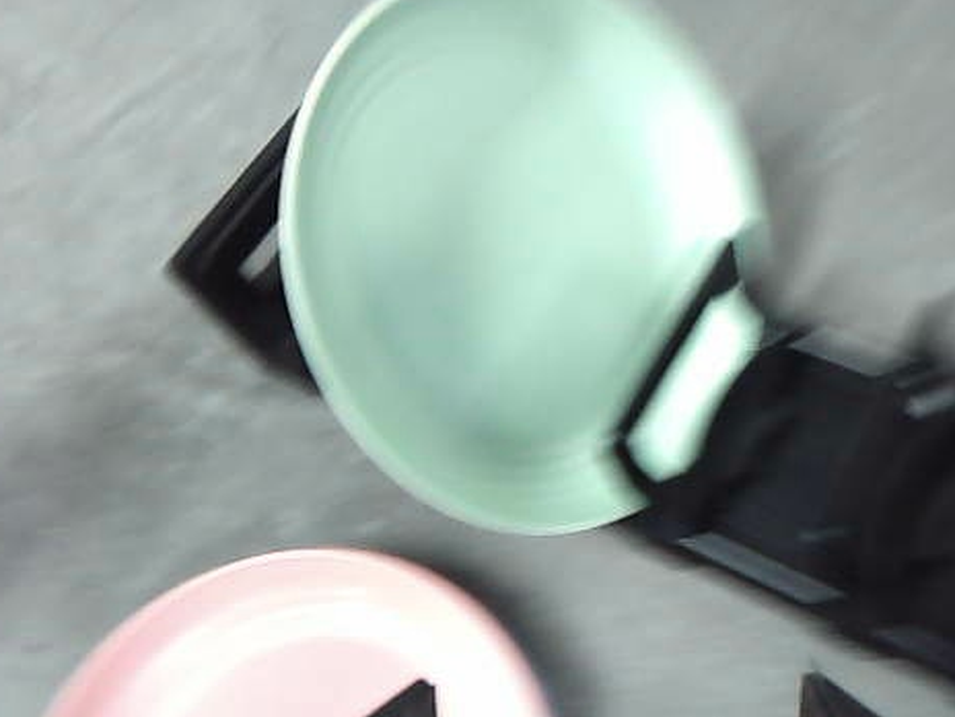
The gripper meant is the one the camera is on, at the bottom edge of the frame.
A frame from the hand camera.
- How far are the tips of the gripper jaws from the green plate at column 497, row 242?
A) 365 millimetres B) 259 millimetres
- B
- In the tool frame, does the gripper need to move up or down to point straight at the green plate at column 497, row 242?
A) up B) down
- A
